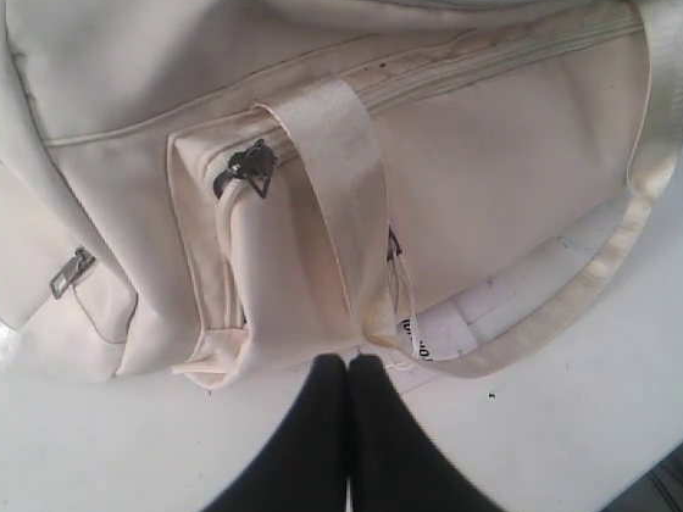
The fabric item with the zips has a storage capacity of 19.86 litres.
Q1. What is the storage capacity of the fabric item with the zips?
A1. Its storage capacity is 19.86 litres.

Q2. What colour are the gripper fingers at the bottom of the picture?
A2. The gripper fingers are black.

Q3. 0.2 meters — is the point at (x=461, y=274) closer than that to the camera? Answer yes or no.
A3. No

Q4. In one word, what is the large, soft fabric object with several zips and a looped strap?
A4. Bag

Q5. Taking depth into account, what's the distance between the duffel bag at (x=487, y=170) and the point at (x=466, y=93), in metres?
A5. Taking depth into account, the duffel bag at (x=487, y=170) and the point at (x=466, y=93) are 0.045 meters apart.

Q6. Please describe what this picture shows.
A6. A cream-coloured fabric bag with zips and straps lies on a white surface, with dark gripper fingers visible at the bottom of the view.

